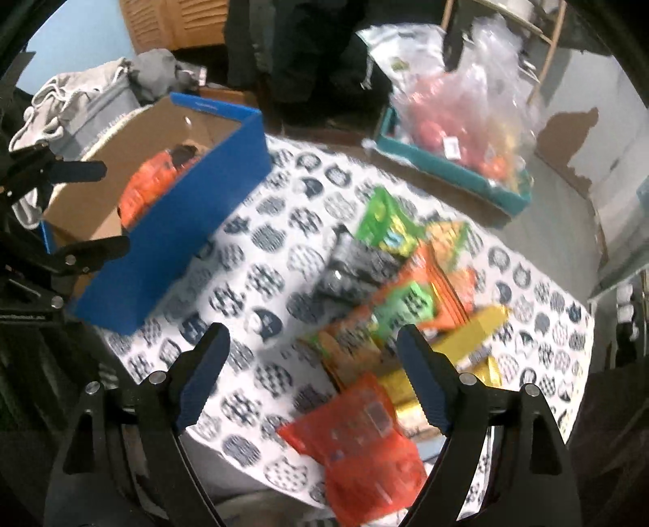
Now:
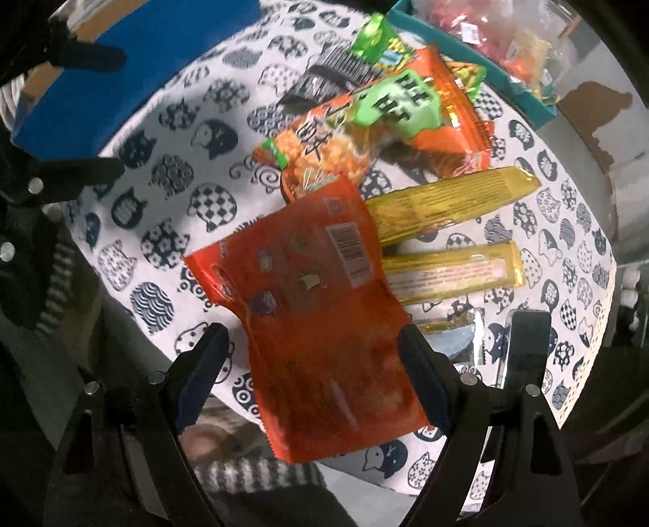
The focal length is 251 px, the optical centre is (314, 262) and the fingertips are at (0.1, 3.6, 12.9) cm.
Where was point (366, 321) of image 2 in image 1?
[391, 451]
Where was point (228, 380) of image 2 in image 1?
[306, 488]
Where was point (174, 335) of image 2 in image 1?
[262, 466]
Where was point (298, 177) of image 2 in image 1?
[337, 364]
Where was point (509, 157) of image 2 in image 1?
[489, 287]
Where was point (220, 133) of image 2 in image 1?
[268, 321]
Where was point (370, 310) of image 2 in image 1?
[392, 446]
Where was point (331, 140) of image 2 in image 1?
[361, 348]
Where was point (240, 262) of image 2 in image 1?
[320, 435]
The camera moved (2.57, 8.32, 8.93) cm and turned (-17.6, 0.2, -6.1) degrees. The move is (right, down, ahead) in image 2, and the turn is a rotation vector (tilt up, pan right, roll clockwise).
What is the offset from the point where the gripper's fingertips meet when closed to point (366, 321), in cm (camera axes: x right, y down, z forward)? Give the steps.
Match in image 1: (391, 451)
Lens distortion: too large to triangulate
Depth by eye ≈ 11.0 cm
Right of the camera ≈ 2.4 cm
Down from the camera ≈ 2.7 cm
From the fingertips = (right, down, depth) - fingertips = (2.4, 2.7, 11.0) - (0.1, 3.6, 12.9) = (2.3, -0.9, -1.9) cm
Is that point where the fingertips would close? maybe
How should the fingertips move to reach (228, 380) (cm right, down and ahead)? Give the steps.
Match in image 1: (306, 488)
Lens distortion: significant, but it mostly cancels in the depth
Corrected for the turn = (306, 488) rotated by (17.6, -0.2, 6.1) degrees = (291, 374)
Parallax in x = 291 - 228 = 63 px
Pixels from centre = 291 - 314 = -23 px
Depth = (focal length × move right - pixels from centre × move ahead) / parallax = (251 × 2.57 - (-23) × 8.93) / 63 = (645.07 - (-205.39)) / 63 = 850.46 / 63 = 13.5 cm
Right of the camera ≈ -5.2 cm
Down from the camera ≈ 7.2 cm
From the fingertips = (right, down, depth) - fingertips = (-5.2, 7.2, 13.5) - (0.1, 3.6, 12.9) = (-5.3, 3.6, 0.6) cm
Is that point where the fingertips would close? no
